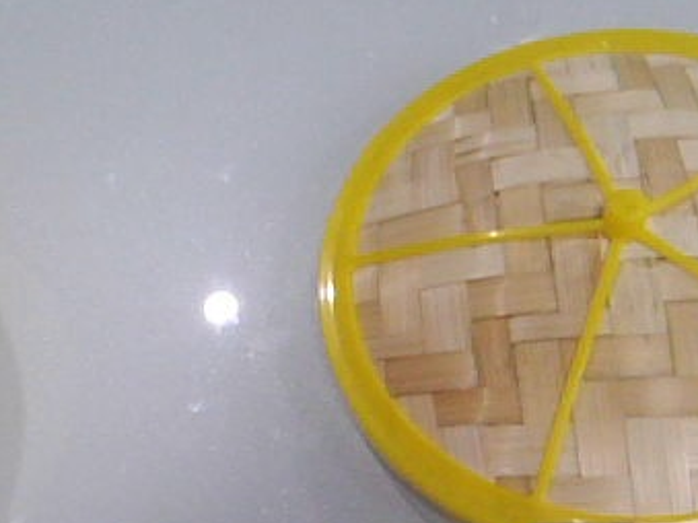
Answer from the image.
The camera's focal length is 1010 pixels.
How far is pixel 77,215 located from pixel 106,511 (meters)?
around 0.134 meters
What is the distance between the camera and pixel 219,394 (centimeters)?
around 38.1 centimeters
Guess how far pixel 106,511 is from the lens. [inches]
around 14.3 inches
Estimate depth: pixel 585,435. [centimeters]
around 32.5 centimeters
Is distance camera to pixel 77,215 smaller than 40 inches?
yes
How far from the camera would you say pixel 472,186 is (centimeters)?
around 37.4 centimeters
